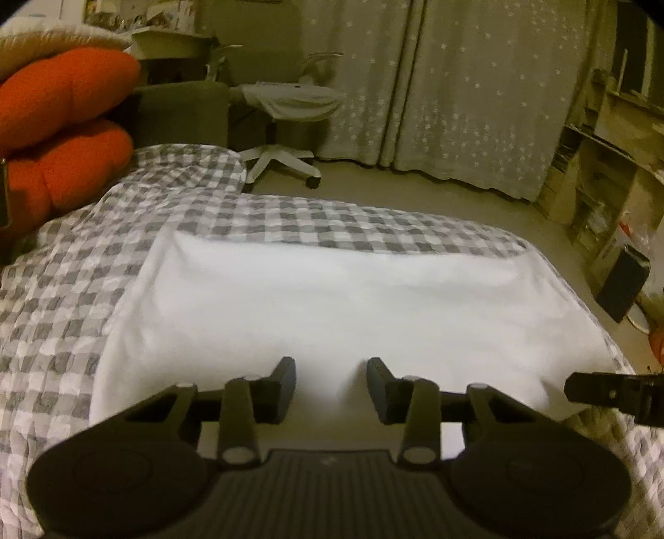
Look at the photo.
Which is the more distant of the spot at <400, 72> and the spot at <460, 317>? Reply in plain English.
Probably the spot at <400, 72>.

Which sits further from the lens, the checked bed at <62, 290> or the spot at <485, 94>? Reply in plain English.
The spot at <485, 94> is further away.

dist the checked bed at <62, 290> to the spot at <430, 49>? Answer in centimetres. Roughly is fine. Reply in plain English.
185 cm or so.

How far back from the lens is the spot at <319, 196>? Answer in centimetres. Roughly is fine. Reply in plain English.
That's 133 cm.

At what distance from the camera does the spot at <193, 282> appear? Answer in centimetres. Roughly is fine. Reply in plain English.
20 cm.

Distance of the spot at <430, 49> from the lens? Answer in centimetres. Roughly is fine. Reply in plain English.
About 123 cm from the camera.

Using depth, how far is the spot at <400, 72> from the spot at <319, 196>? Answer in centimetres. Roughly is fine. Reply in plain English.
I'd say 88 cm.

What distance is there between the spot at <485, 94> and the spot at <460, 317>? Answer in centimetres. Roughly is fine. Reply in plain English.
I get 184 cm.

